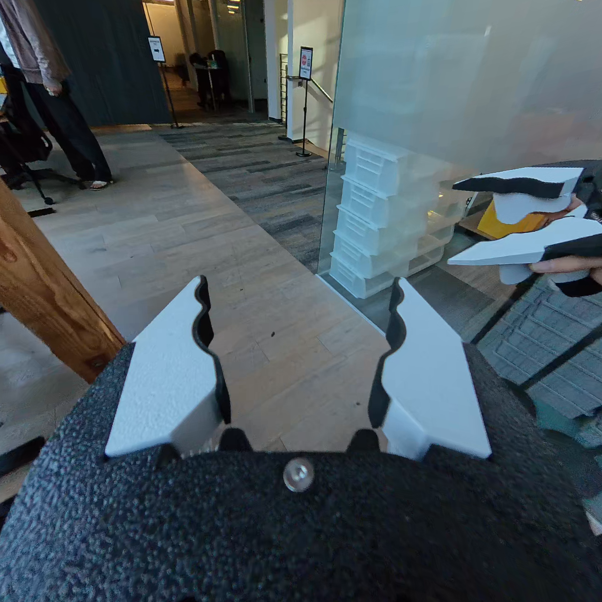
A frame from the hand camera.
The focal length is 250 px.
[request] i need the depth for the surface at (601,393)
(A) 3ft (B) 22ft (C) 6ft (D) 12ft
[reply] (A) 3ft
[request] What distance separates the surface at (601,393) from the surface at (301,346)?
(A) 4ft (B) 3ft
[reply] (A) 4ft
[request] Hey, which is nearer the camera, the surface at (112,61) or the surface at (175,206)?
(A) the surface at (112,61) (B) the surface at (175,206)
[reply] (B) the surface at (175,206)
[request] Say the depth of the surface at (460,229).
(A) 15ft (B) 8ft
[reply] (B) 8ft
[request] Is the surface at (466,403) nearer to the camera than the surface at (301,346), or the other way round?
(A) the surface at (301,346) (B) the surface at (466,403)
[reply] (B) the surface at (466,403)
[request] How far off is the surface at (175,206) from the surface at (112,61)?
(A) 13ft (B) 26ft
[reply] (A) 13ft
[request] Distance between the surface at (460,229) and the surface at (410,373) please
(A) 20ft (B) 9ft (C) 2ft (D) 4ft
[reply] (B) 9ft
